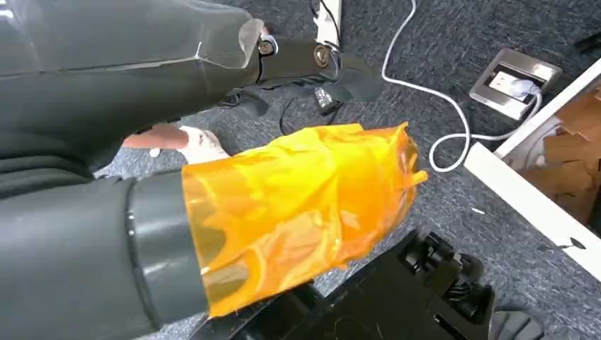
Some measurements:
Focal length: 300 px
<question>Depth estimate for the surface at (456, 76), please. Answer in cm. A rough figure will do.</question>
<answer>63 centimetres or so.</answer>
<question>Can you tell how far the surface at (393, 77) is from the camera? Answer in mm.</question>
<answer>Estimated at 687 millimetres.</answer>
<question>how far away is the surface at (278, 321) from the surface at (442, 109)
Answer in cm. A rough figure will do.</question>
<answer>Just about 59 centimetres.</answer>
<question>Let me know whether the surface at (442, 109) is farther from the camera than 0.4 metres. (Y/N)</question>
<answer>Y</answer>
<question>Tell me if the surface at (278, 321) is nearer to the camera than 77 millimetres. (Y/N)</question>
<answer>N</answer>
